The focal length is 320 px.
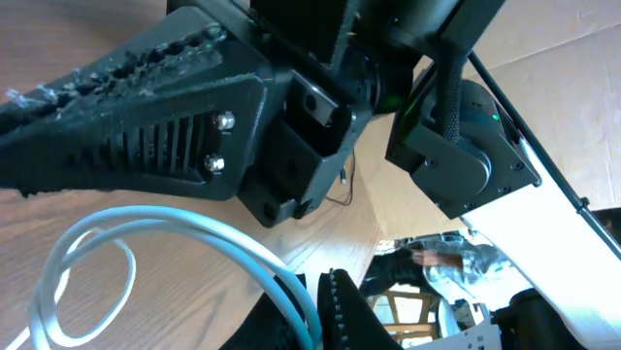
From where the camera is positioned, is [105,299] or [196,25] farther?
[105,299]

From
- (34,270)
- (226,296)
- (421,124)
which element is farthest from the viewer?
(226,296)

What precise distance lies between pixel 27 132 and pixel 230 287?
1.336 feet

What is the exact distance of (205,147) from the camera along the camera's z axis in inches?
4.62

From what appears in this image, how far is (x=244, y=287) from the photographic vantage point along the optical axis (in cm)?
47.1

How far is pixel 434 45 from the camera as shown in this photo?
0.153 metres

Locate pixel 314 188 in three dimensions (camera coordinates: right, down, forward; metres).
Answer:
(0.001, 0.005, 0.130)

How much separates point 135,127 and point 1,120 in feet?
0.101

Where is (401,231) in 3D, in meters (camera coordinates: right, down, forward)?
(0.276, 0.176, 0.985)

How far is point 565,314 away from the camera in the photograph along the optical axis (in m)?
0.235

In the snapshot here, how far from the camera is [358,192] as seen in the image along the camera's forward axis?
0.922 m

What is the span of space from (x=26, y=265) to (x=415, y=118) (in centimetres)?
33.4

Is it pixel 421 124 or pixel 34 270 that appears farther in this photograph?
pixel 34 270

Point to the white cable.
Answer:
(210, 233)

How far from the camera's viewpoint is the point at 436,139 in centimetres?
16.5

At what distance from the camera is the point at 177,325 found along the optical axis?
0.370 metres

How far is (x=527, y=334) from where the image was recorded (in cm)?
30.2

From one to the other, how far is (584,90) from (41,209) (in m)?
0.962
